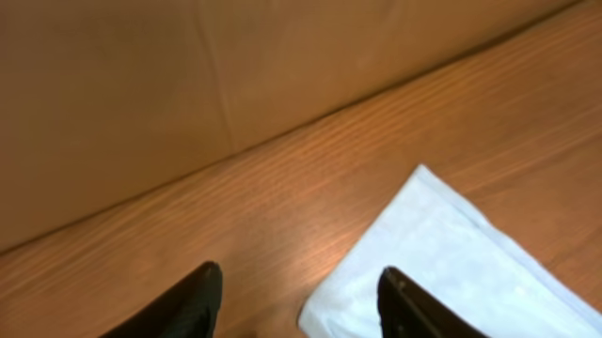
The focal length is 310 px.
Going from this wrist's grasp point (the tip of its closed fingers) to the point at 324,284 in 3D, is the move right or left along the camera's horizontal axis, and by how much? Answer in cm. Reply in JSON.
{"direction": "right", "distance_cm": 2.3}

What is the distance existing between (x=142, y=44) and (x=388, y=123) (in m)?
0.292

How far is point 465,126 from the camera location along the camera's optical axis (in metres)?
0.383

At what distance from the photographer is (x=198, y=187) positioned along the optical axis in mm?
341

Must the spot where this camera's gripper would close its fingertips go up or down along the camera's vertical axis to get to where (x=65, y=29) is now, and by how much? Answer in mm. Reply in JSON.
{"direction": "up", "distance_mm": 96}

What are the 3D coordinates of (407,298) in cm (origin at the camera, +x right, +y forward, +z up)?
(2.5, 7.1, -3.0)

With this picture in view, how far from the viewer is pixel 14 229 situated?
27.2 cm

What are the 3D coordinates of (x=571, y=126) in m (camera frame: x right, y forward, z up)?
(0.345, 0.388, 0.056)

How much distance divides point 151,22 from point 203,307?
0.141 meters

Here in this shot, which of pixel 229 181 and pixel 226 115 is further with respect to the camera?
pixel 229 181

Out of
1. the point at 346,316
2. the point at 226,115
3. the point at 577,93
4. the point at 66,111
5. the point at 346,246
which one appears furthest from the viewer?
the point at 577,93

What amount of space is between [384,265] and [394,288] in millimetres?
253

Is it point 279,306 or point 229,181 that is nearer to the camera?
point 279,306

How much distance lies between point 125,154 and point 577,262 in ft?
1.498

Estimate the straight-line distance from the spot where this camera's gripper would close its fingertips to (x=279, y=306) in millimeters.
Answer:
227

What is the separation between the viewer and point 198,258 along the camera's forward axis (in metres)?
0.312

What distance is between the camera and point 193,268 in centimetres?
30.9

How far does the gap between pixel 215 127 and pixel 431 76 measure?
0.299 m

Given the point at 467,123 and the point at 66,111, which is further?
the point at 467,123

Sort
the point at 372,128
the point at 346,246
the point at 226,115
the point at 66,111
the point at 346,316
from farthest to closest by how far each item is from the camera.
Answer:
the point at 372,128
the point at 346,246
the point at 346,316
the point at 226,115
the point at 66,111

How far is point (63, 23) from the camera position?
0.133m

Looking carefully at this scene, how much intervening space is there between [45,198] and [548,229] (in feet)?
1.622

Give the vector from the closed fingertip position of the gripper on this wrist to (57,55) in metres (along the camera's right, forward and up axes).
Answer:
(-0.116, 0.050, 0.088)

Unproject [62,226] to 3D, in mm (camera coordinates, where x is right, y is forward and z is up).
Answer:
(-246, 311, -59)

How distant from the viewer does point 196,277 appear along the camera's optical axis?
0.080m

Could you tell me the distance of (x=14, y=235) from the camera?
28.1cm

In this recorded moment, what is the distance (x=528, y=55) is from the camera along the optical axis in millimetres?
431
